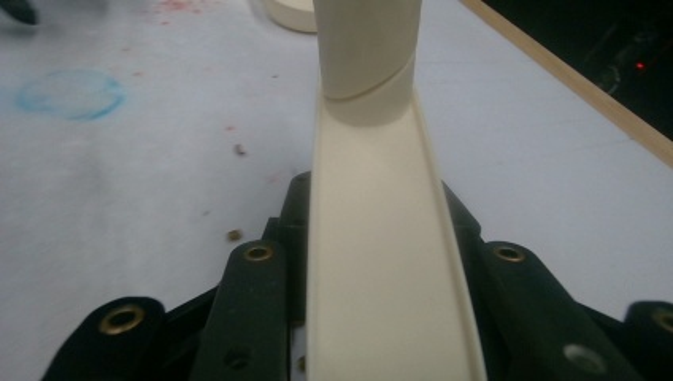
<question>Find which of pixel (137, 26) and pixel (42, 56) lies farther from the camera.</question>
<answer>pixel (137, 26)</answer>
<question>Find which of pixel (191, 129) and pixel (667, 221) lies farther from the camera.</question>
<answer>pixel (667, 221)</answer>
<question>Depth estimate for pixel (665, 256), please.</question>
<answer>0.198 m</answer>
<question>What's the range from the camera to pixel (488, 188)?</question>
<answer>0.206 m</answer>
